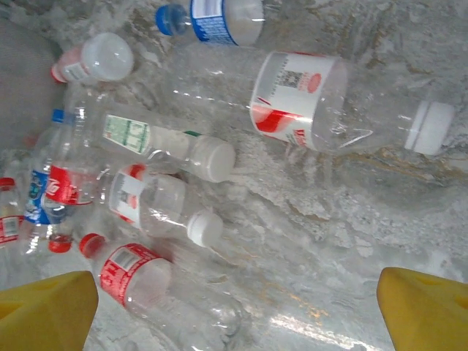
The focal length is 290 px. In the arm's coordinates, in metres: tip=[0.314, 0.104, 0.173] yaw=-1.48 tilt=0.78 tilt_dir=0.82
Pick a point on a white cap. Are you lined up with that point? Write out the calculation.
White cap: at (431, 127)
Where the gripper would land if it went straight down: (349, 237)
Gap right in the picture ≈ 0.059 m
Gap up in the picture ≈ 0.069 m
Picture right, in the arm's axes = (cos(yaw), sin(yaw)) = (cos(-1.48), sin(-1.48)) = (0.091, -0.996)
Picture up, in the arm's axes = (-sin(yaw), cos(yaw)) = (0.996, 0.091)
Move = gap right × picture right + gap up × picture up = 0.059 × (0.091, -0.996) + 0.069 × (0.996, 0.091) = (0.074, -0.052) m
Goal = tip + move = (0.314, 0.104) + (0.074, -0.052) = (0.388, 0.052) m
Length of the move = √(0.074² + (-0.052)²) = 0.090 m
Lined up (within 0.02 m)? 0.090 ≥ 0.02, so no
